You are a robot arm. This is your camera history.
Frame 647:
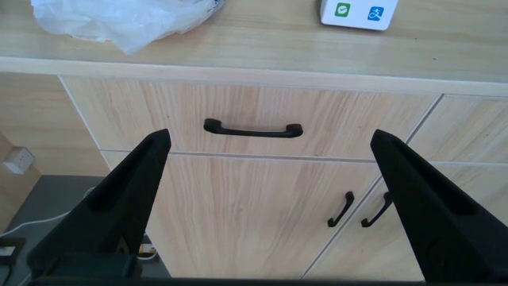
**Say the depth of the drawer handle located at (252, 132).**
Approximately 0.353m.

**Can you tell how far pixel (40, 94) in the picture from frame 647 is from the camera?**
I'd say 0.863m.

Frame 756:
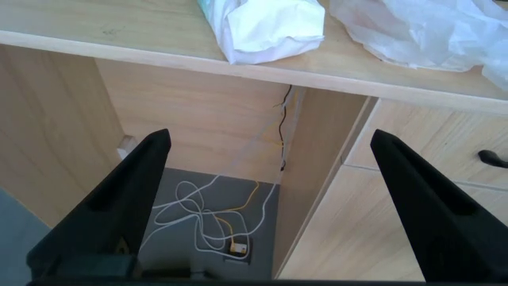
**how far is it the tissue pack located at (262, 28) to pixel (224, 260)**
approx 0.947m

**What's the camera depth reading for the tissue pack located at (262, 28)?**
About 0.267m from the camera.

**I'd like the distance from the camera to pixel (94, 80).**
About 0.864m from the camera.

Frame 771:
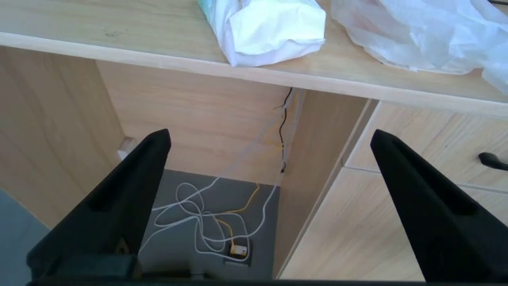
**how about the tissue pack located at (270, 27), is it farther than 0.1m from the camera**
Yes

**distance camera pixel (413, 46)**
Around 0.275m.

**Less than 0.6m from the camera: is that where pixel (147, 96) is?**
No

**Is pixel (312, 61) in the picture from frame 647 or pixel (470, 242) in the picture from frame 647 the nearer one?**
Should be pixel (470, 242) in the picture from frame 647.

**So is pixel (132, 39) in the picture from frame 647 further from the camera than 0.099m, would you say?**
Yes

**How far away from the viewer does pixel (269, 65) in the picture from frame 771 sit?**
It's about 0.302m away.

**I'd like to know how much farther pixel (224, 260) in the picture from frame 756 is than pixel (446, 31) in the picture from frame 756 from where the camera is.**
0.781m more distance.

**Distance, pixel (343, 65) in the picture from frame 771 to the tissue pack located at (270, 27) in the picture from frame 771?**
Close to 0.103m.

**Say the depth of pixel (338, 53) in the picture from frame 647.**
Depth: 0.307m.

